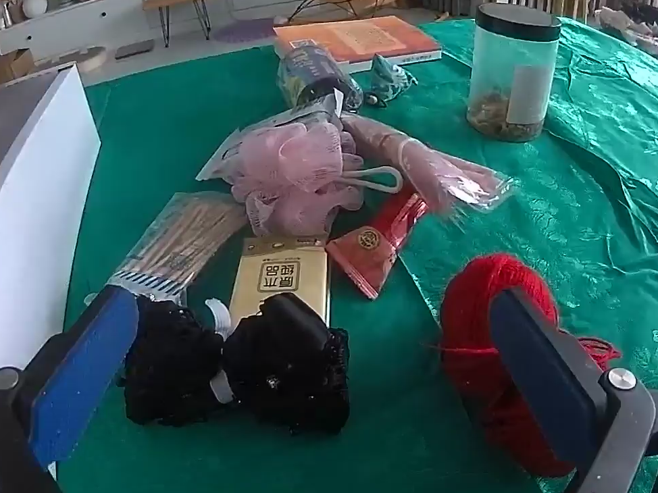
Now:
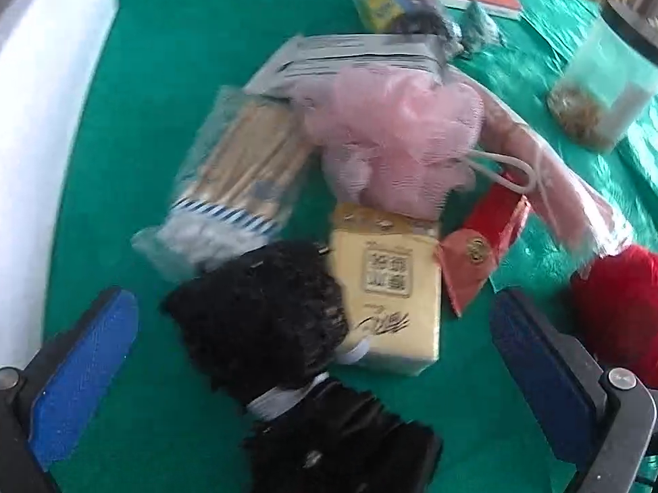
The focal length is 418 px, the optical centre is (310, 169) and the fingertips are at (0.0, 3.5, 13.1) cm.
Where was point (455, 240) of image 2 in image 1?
[347, 238]
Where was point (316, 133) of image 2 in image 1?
[239, 195]
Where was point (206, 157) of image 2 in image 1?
[147, 243]
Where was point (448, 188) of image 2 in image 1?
[332, 205]
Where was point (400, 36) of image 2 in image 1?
[305, 104]
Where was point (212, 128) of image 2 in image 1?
[160, 221]
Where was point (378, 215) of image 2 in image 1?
[276, 240]
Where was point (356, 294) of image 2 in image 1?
[254, 294]
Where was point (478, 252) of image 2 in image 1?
[370, 240]
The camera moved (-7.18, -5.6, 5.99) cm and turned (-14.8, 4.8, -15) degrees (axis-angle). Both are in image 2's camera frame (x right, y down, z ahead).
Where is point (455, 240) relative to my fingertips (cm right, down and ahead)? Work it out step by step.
Same point in image 1: (347, 238)
Lens distortion: small
Without the rotation = (347, 238) rotated by (14.8, -4.8, 15) degrees = (307, 133)
Parallax in x = 307 - 455 = -148 px
Pixels from centre = 307 - 310 = -3 px
Depth = (focal length * move right - pixels from centre * move ahead) / parallax = (418 * (-7.18) - (-3) * 5.99) / (-148) = (-3001.24 - (-17.97)) / (-148) = -2983.27 / (-148) = 20.2 cm
Right of the camera ~ 7.4 cm
Down from the camera ~ 3.6 cm
Offset = (right, down, depth) - fingertips = (7.4, 3.6, 20.2) - (0.0, 3.5, 13.1) = (7.4, 0.1, 7.1) cm
Between the fingers? no
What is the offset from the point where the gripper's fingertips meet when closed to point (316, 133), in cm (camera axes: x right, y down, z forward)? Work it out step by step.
Same point in image 1: (239, 195)
Lens distortion: small
Without the rotation = (239, 195) rotated by (14.8, -4.8, 15) degrees = (210, 62)
Parallax in x = 210 - 316 = -106 px
Pixels from centre = 210 - 310 = -100 px
Depth = (focal length * move right - pixels from centre * move ahead) / parallax = (418 * (-7.18) - (-100) * 5.99) / (-106) = (-3001.24 - (-599)) / (-106) = -2402.24 / (-106) = 22.7 cm
Right of the camera = (x - centre x) * depth / focal length = (316 - 310) * 22.7 / 418 = 0.3 cm
Down from the camera = (y - centre y) * depth / focal length = (133 - 169) * 22.7 / 418 = -2.0 cm
Offset = (right, down, depth) - fingertips = (0.3, -2.0, 22.7) - (0.0, 3.5, 13.1) = (0.3, -5.5, 9.6) cm
Between the fingers? no
